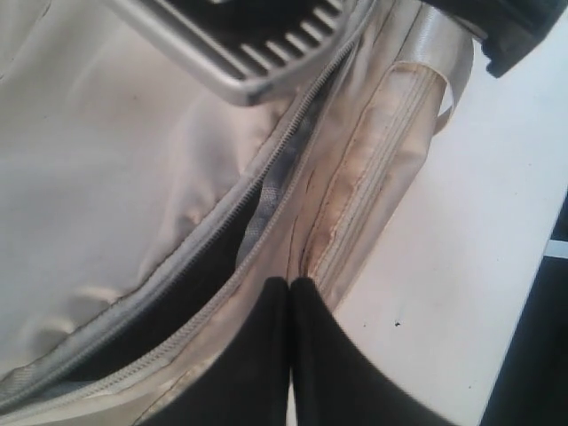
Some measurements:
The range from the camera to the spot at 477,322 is 31.2 cm.
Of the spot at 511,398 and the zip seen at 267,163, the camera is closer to the zip seen at 267,163.
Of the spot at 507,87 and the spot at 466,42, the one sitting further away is the spot at 507,87.
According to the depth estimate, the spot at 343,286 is 20.4 cm from the camera.
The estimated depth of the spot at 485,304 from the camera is 31.6 cm.
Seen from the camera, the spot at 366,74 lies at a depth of 21.3 cm.
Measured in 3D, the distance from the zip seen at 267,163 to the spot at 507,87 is 27.9 cm.
